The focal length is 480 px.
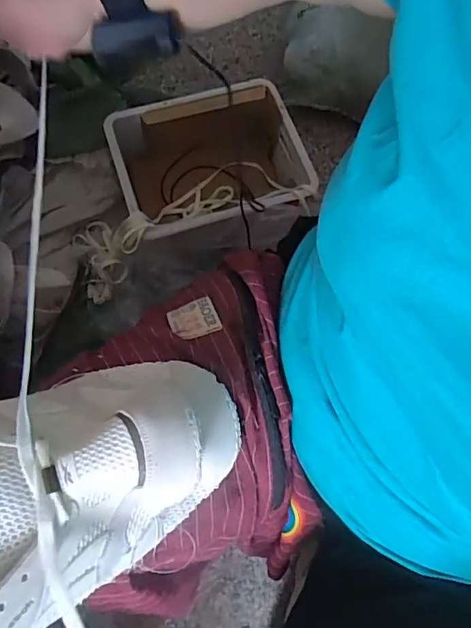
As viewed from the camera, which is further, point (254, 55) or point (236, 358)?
point (254, 55)

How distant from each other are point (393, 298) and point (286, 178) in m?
0.630

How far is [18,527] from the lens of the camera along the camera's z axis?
27.7 cm

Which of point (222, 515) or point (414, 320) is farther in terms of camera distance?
point (222, 515)

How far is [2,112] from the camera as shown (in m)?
0.812

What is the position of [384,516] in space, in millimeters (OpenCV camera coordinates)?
(103, 140, 335)

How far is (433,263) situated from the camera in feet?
0.718

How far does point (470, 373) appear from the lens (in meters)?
0.214

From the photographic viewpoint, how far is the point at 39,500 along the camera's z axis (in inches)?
10.96

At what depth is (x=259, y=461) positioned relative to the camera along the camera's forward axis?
1.195 feet

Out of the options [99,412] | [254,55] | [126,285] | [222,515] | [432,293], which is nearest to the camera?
[432,293]

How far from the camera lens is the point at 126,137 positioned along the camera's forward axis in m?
0.803

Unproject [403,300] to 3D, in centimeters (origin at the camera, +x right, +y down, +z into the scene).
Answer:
(8.0, -0.7, 23.1)

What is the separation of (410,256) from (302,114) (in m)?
0.828

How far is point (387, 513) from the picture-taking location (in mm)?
332

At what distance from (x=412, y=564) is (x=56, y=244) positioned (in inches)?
27.66

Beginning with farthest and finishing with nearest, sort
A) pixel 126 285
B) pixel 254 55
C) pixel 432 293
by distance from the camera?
pixel 254 55
pixel 126 285
pixel 432 293

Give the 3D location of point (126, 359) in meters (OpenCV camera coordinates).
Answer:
(-0.084, 0.035, 0.373)

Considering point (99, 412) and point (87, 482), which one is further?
point (99, 412)

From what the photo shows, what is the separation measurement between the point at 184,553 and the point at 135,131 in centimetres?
65.6

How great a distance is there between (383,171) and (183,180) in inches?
27.62

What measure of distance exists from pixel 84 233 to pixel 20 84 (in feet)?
0.930

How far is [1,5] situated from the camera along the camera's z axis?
1.439 ft
